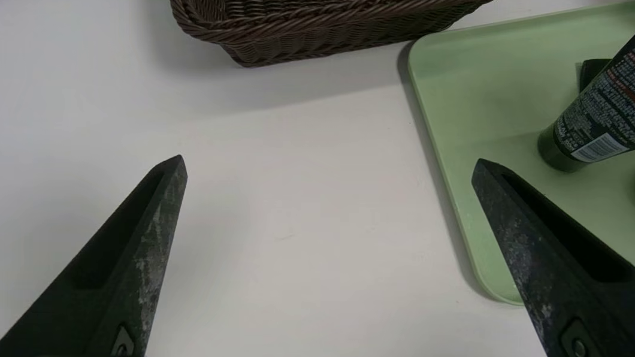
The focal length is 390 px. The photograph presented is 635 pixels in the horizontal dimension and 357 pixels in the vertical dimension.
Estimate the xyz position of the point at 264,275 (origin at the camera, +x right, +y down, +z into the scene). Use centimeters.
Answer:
(-4.6, 8.3, 32.9)

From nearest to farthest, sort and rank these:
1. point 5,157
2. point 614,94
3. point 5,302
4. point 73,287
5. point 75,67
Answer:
1. point 73,287
2. point 614,94
3. point 5,302
4. point 5,157
5. point 75,67

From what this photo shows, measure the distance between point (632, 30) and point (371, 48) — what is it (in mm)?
273

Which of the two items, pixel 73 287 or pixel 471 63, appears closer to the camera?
pixel 73 287

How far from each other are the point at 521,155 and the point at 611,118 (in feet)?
0.269

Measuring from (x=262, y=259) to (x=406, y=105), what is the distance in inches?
8.01

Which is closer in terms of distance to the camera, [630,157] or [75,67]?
[630,157]

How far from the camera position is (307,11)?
0.297 metres

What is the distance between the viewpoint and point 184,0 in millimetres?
300

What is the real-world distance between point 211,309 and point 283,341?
6.5 cm

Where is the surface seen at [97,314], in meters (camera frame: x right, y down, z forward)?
(-0.039, 0.024, 0.066)

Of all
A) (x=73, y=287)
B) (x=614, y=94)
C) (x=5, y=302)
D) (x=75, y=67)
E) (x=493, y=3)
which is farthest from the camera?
(x=493, y=3)

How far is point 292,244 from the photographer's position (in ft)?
1.111

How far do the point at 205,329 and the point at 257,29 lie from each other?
244mm

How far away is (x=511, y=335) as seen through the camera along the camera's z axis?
317mm

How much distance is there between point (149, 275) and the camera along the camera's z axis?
0.089 m

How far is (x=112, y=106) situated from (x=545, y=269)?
0.401m

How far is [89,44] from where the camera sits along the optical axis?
405mm

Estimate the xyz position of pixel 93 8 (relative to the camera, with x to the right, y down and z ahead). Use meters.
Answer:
(-0.252, -0.192, 0.422)

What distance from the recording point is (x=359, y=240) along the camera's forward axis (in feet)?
1.119

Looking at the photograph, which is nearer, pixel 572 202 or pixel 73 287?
pixel 73 287

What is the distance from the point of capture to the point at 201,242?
33.8 centimetres

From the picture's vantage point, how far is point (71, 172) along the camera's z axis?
357mm
